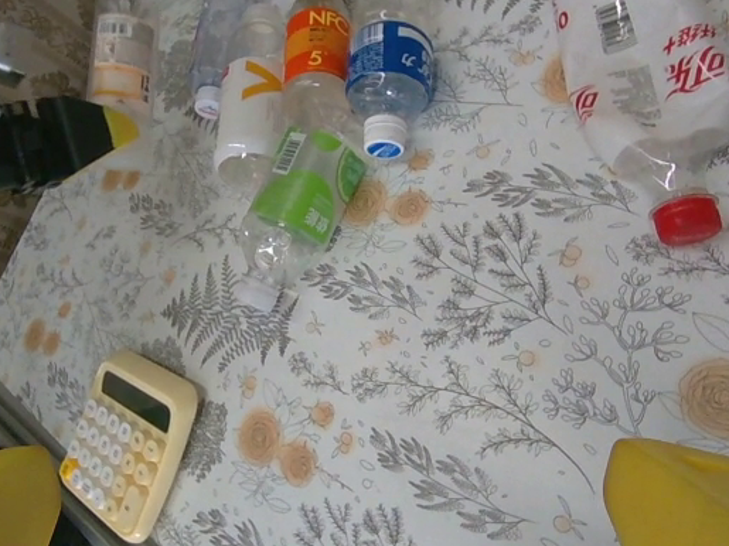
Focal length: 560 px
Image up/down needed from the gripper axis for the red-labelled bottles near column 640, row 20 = Up.
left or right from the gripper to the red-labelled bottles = Right.
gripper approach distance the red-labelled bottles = 285 mm.
